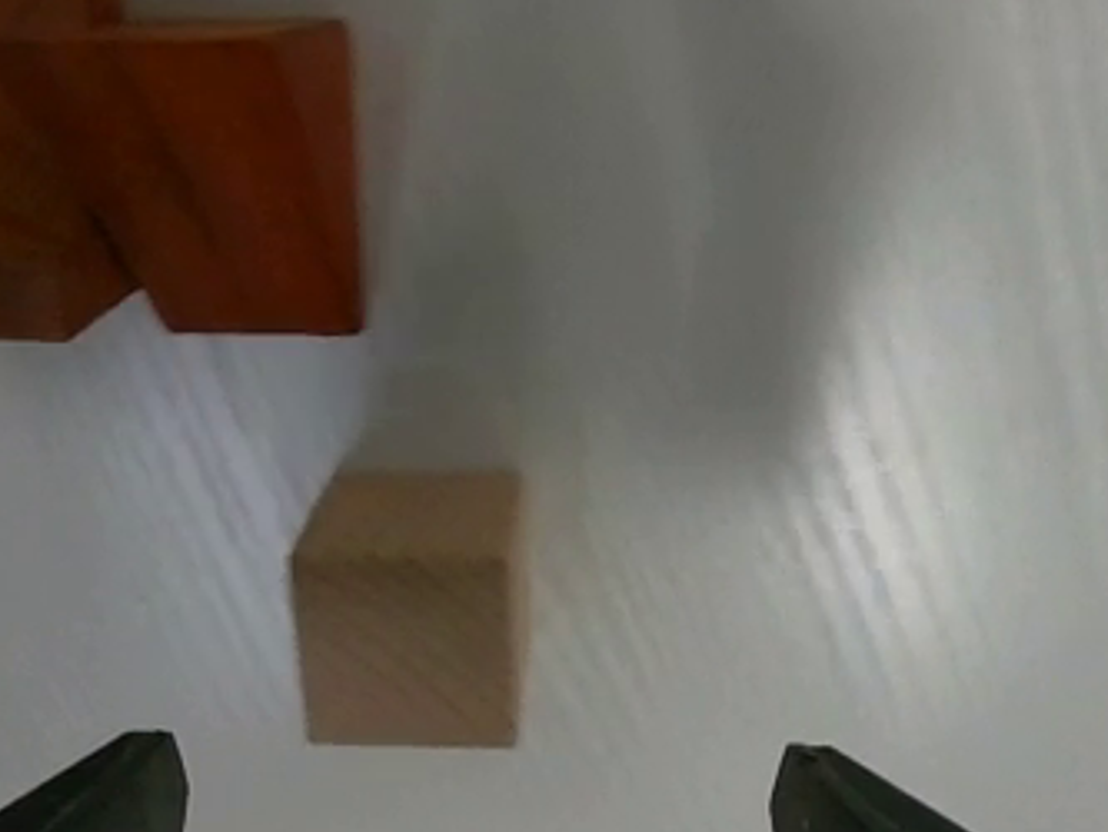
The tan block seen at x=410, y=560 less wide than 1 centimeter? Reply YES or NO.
NO
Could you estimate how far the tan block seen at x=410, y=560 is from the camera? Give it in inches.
6.6 inches
